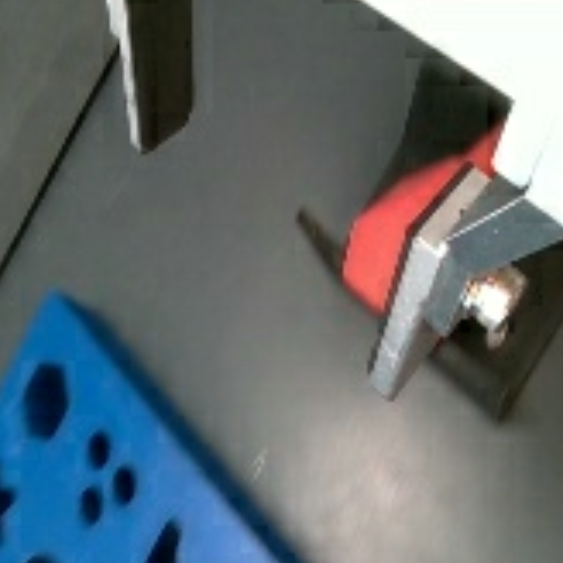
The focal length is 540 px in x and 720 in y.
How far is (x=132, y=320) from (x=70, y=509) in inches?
4.62

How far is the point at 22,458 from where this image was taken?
34.7 cm

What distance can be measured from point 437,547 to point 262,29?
11.73 inches

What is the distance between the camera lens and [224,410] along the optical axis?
1.179ft

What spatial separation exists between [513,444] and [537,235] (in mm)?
230

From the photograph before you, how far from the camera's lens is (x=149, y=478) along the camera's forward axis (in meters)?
0.311

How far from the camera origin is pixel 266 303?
36.7 centimetres

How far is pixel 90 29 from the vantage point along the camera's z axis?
1.473 feet

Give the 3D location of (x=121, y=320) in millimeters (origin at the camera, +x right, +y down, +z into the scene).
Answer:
(-123, 23, 404)

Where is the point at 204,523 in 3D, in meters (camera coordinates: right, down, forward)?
(-0.043, 0.102, 0.293)

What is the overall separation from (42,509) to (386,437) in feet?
0.731

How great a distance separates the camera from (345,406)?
0.333m

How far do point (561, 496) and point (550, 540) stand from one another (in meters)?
0.018

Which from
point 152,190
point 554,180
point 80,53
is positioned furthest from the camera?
point 80,53

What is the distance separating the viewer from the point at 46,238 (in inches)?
17.71

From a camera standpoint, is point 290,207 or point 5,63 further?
point 5,63

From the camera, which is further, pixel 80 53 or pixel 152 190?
pixel 80 53

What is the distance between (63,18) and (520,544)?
0.433 meters

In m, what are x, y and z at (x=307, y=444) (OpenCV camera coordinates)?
(0.016, 0.077, 0.336)

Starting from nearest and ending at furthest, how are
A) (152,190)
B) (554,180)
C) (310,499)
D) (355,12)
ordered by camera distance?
(554,180) < (310,499) < (355,12) < (152,190)

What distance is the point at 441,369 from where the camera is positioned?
289 mm

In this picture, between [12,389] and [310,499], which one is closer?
[310,499]

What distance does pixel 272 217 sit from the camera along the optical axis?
1.245 ft
